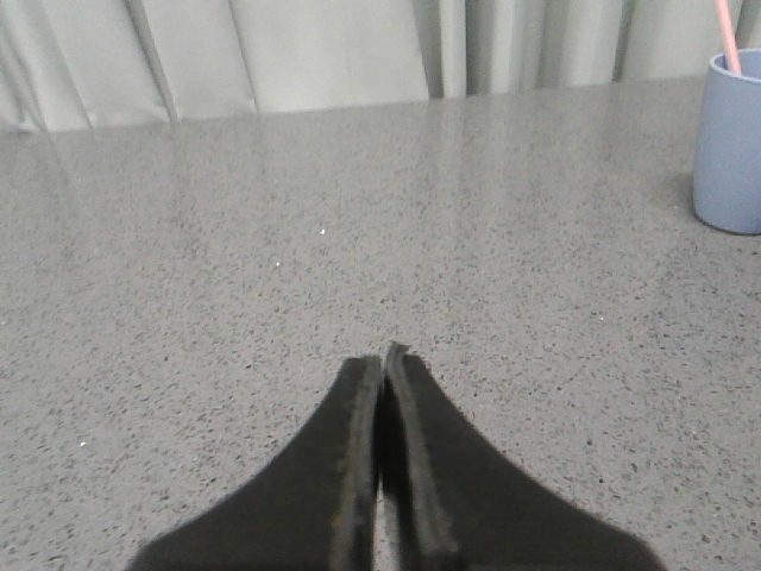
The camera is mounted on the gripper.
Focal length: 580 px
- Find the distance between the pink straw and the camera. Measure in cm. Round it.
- Along the camera's viewing axis, the pink straw is 37 cm out.
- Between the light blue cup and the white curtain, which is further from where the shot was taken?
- Of the two, the white curtain and the light blue cup, the farther is the white curtain.
